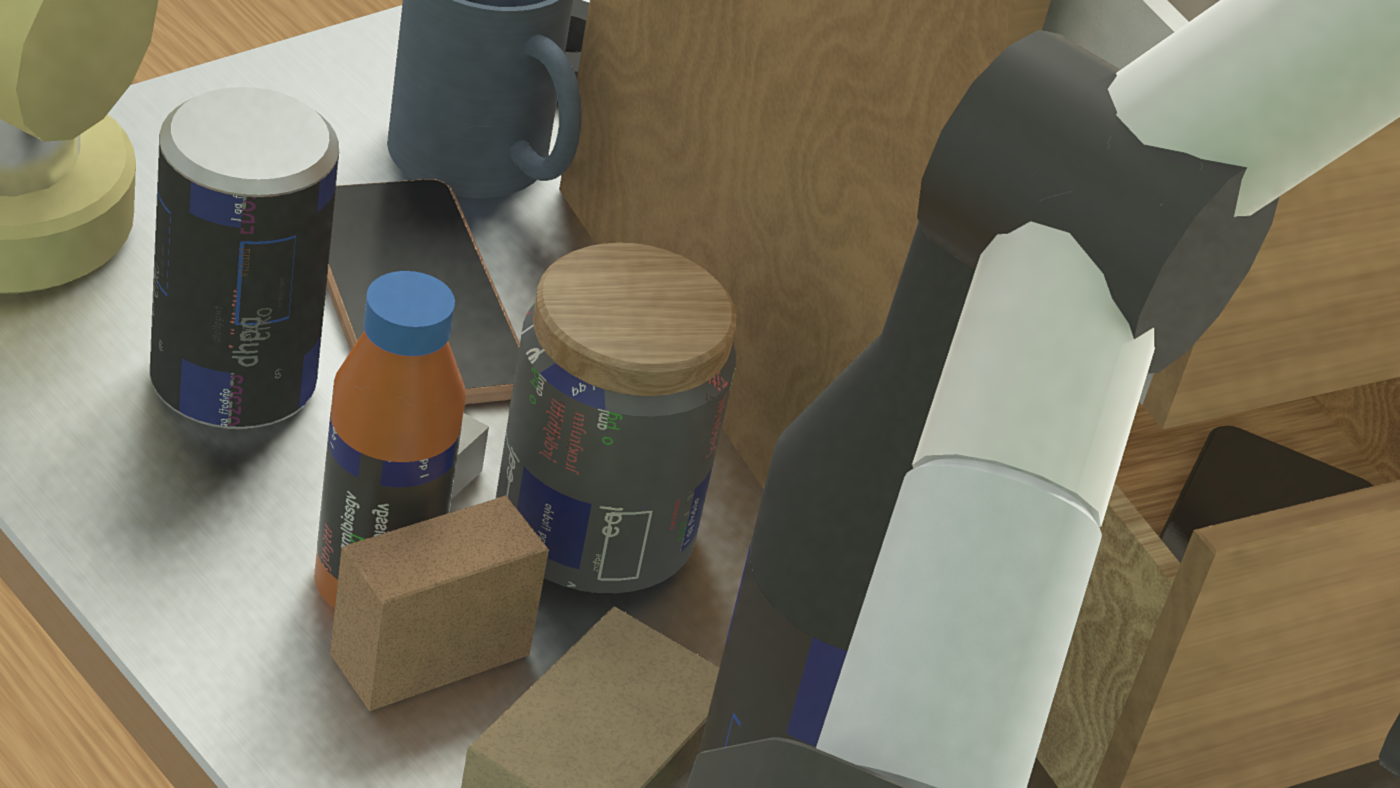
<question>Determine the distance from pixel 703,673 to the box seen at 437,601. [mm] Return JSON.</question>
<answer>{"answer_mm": 101}</answer>
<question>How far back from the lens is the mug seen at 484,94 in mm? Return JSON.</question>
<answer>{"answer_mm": 1136}</answer>
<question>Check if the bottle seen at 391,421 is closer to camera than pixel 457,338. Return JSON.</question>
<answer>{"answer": true}</answer>
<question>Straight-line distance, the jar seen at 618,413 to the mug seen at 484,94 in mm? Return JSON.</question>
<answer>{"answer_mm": 254}</answer>
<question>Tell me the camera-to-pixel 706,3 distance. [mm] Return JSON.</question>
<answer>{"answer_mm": 1027}</answer>
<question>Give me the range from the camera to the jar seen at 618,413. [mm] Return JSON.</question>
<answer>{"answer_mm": 931}</answer>
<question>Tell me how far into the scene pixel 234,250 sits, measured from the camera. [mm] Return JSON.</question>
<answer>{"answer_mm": 969}</answer>
